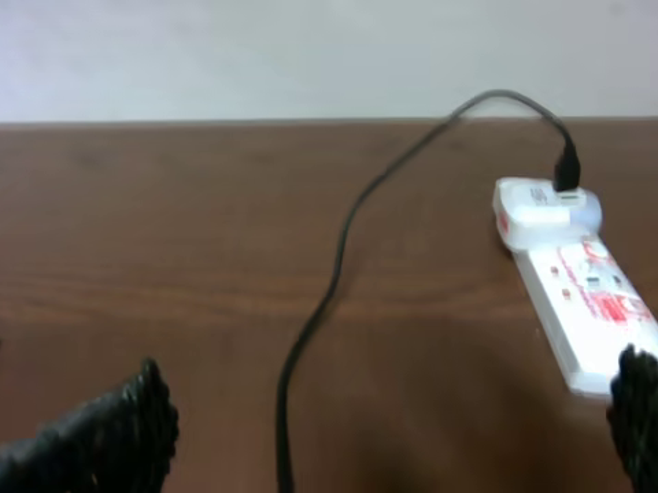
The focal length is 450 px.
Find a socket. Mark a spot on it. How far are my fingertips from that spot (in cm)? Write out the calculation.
Where the fingertips would meet: at (381, 407), depth: about 9.5 cm
Socket: at (581, 280), depth: about 29.4 cm
Forward = object depth - fingertip depth = 29.4 - 9.5 = 19.9 cm
Right of the fingertips: about 13.3 cm
Down from the fingertips: about -1.1 cm
Total distance = sqrt(forward^2 + right^2 + down^2) = sqrt(19.9^2 + 13.3^2 + (-1.1)^2) = 24.0 cm
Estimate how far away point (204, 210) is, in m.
0.415
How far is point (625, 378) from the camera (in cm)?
8.7
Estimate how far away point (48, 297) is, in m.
0.323
